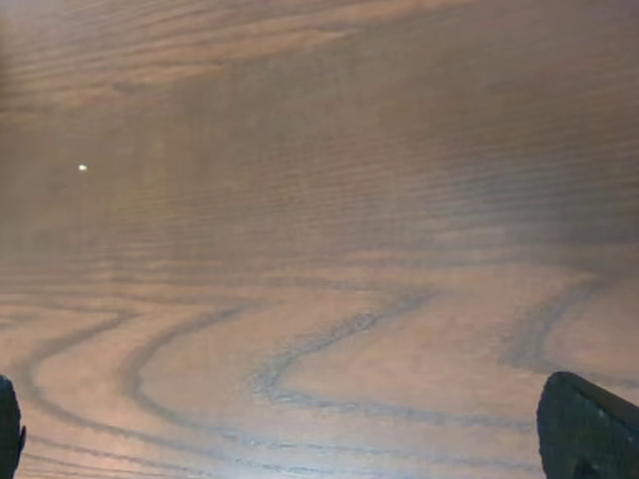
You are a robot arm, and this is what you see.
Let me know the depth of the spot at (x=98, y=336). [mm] 363 millimeters
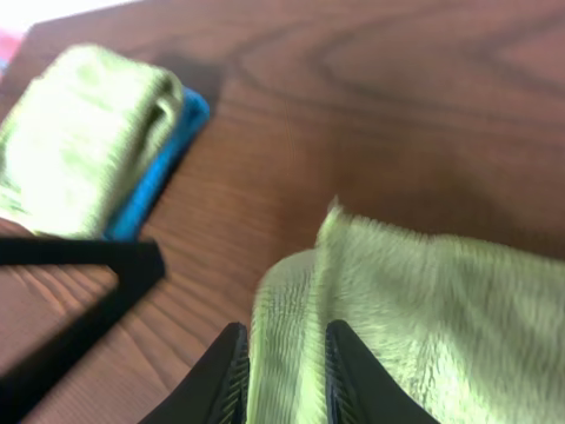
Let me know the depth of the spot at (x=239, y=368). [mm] 85 millimeters
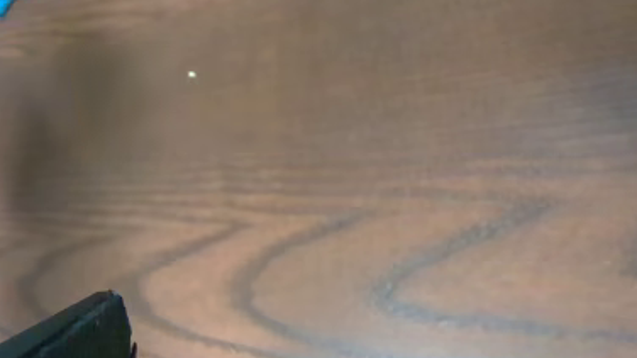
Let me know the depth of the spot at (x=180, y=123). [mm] 432 millimeters
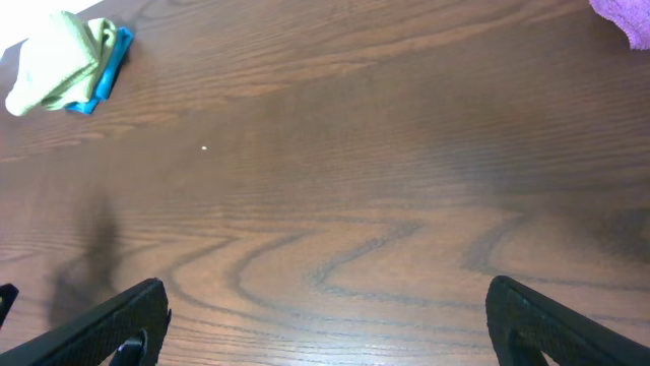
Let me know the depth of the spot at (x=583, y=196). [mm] 246 millimeters
